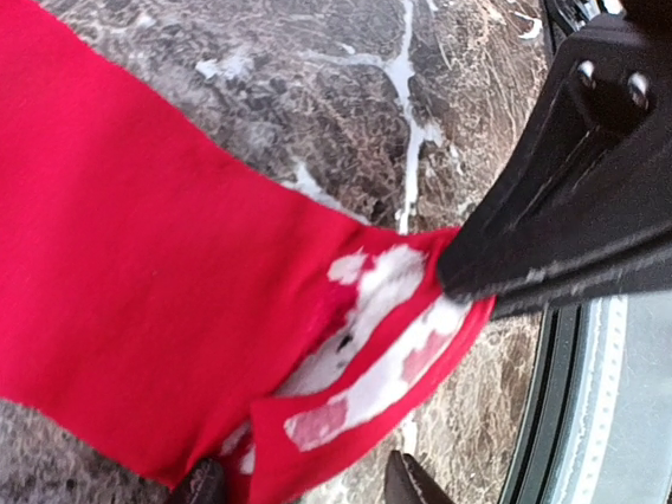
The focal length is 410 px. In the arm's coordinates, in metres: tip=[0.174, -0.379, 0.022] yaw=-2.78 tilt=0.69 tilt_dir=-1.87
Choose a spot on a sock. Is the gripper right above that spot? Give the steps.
Sock: pixel (130, 285)
Where the gripper would land: (304, 472)
Offset right in the image ≈ -0.038 m
Offset up in the image ≈ 0.046 m
Image right, in the arm's axes = (cos(yaw), sin(yaw)) = (cos(-2.78), sin(-2.78)) = (-0.935, -0.354)
Image up, in the arm's axes = (-sin(yaw), cos(yaw)) = (0.354, -0.935)
Move = offset right · image right + offset up · image up = -0.038 · (-0.935, -0.354) + 0.046 · (0.354, -0.935) = (0.052, -0.030) m
New position = tip + move = (0.174, -0.379) + (0.052, -0.030) = (0.226, -0.409) m
Length of the move = √(0.052² + (-0.030)²) = 0.060 m
Lined up (within 0.02 m)? 0.060 ≥ 0.02, so no
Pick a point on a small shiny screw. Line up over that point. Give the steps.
Small shiny screw: pixel (585, 69)
Where the gripper would land: (304, 472)
Offset right in the image ≈ 0.048 m
Offset up in the image ≈ 0.093 m
Image right, in the arm's axes = (cos(yaw), sin(yaw)) = (cos(-2.78), sin(-2.78)) = (-0.935, -0.354)
Image up, in the arm's axes = (-sin(yaw), cos(yaw)) = (0.354, -0.935)
Move = offset right · image right + offset up · image up = 0.048 · (-0.935, -0.354) + 0.093 · (0.354, -0.935) = (-0.012, -0.104) m
New position = tip + move = (0.174, -0.379) + (-0.012, -0.104) = (0.162, -0.483) m
Length of the move = √((-0.012)² + (-0.104)²) = 0.105 m
Lined up before moving (within 0.02 m)? 0.105 ≥ 0.02, so no
